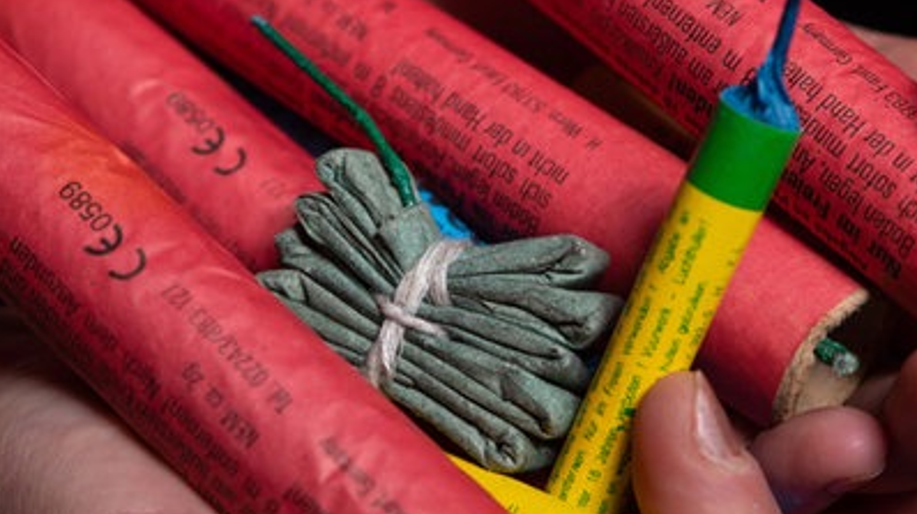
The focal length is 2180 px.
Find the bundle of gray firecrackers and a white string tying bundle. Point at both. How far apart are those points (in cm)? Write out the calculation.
Bundle of gray firecrackers: at (448, 312), depth ≈ 25.6 cm
White string tying bundle: at (408, 307), depth ≈ 25.7 cm
Offset across the image ≈ 0.5 cm
Depth offset = 25.7 − 25.6 = 0.1 cm
Total distance = √(offset across the image² + depth offset²) = √(0.5² + 0.1²) = 0.5 cm
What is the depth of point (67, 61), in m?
0.283
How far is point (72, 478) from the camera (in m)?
0.252
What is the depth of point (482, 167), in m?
0.270
